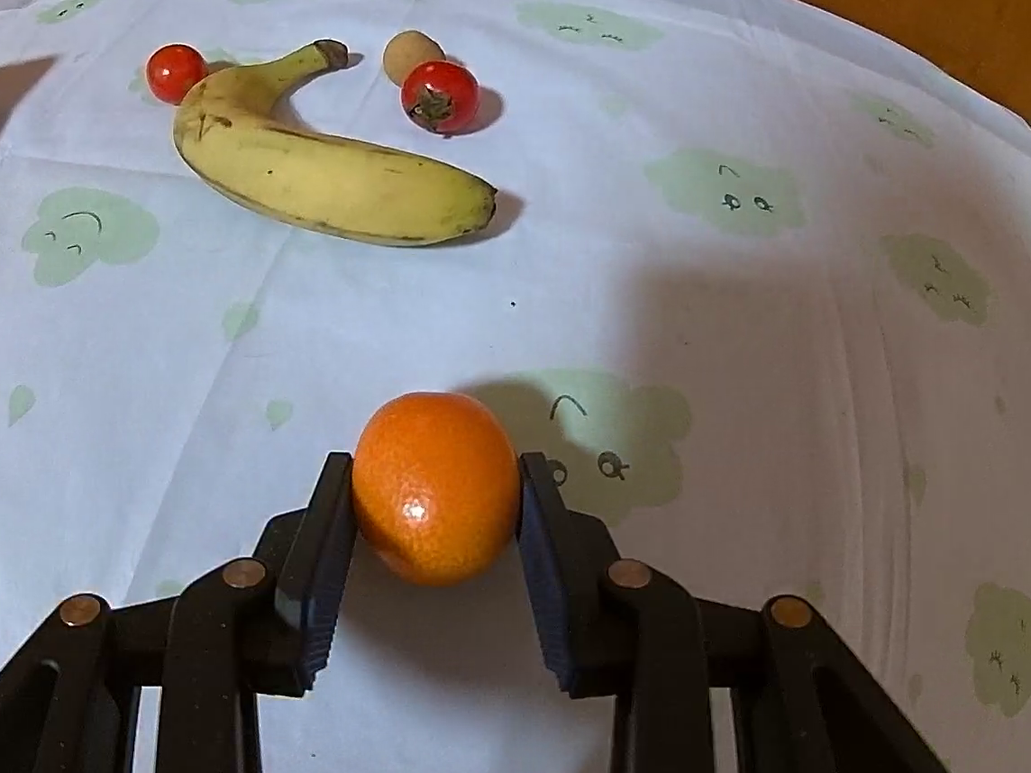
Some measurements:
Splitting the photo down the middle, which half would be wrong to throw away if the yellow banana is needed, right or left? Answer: Left.
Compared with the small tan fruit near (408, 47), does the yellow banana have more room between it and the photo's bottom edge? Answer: No.
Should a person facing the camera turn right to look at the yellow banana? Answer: Yes.
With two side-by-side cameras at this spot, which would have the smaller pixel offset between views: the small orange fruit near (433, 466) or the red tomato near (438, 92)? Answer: The red tomato.
